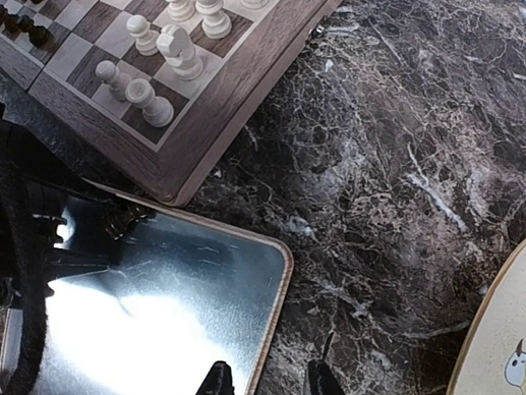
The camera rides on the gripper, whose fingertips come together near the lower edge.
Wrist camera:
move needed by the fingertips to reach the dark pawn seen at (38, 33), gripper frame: Left 16.7 cm; up 11.2 cm; forward 16.6 cm
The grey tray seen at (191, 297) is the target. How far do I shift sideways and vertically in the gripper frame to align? Left 4.3 cm; down 4.2 cm
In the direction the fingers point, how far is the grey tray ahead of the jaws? 8.3 cm
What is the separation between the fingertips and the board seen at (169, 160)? 12.3 cm
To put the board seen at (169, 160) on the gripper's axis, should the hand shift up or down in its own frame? Up
